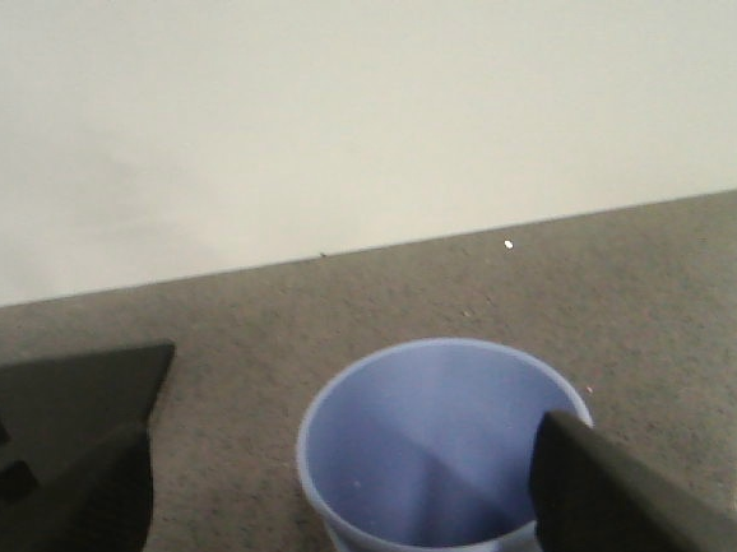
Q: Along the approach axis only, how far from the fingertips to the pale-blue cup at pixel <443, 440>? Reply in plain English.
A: The pale-blue cup at pixel <443, 440> lies ahead of the gripper tips, along the gripper axis, by 3.6 in.
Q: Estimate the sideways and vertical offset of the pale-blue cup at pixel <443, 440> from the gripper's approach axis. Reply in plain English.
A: The sideways and vertical offset from the gripper's axis to the pale-blue cup at pixel <443, 440> is 1.4 in to the right and 2.2 in down.
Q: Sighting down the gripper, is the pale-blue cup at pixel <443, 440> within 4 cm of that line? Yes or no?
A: no
